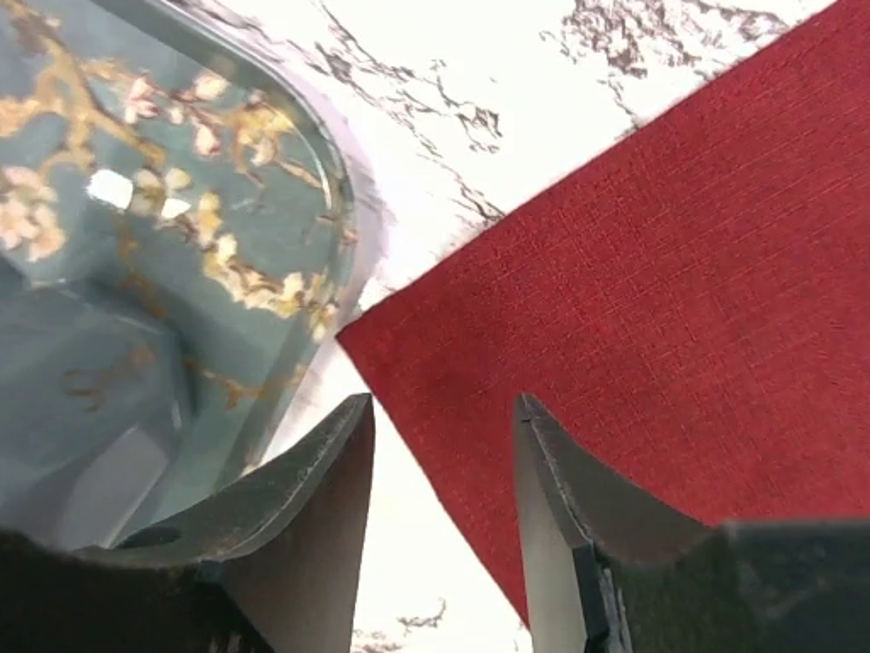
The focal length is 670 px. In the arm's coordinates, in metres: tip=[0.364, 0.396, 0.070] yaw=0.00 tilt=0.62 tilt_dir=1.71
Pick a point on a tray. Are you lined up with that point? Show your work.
Tray: pixel (102, 138)
Spot straight below the gripper: (464, 345)
Gap right in the image ≈ -0.099 m
Gap up in the image ≈ 0.060 m
Image right, in the arm's axes = (cos(yaw), sin(yaw)) = (cos(0.00), sin(0.00)) = (1.000, 0.000)
Image up, in the arm's axes = (-sin(yaw), cos(yaw)) = (0.000, 1.000)
Move = gap right × image right + gap up × image up = -0.099 × (1.000, 0.000) + 0.060 × (0.000, 1.000) = (-0.099, 0.060) m
New position = tip + move = (0.364, 0.396) + (-0.099, 0.060) = (0.265, 0.456) m
Distance to move = √((-0.099)² + 0.060²) = 0.116 m
Lined up (within 0.02 m)? 0.116 ≥ 0.02, so no
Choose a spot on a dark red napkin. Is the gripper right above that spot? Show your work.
Dark red napkin: pixel (757, 301)
Spot straight below the gripper: (464, 345)
Gap right in the image ≈ 0.083 m
Gap up in the image ≈ 0.014 m
Image right, in the arm's axes = (cos(yaw), sin(yaw)) = (cos(0.00), sin(0.00)) = (1.000, 0.000)
Image up, in the arm's axes = (-sin(yaw), cos(yaw)) = (0.000, 1.000)
Move = gap right × image right + gap up × image up = 0.083 × (1.000, 0.000) + 0.014 × (0.000, 1.000) = (0.083, 0.014) m
New position = tip + move = (0.364, 0.396) + (0.083, 0.014) = (0.447, 0.410) m
Distance to move = √(0.083² + 0.014²) = 0.084 m
Lined up (within 0.02 m)? 0.084 ≥ 0.02, so no
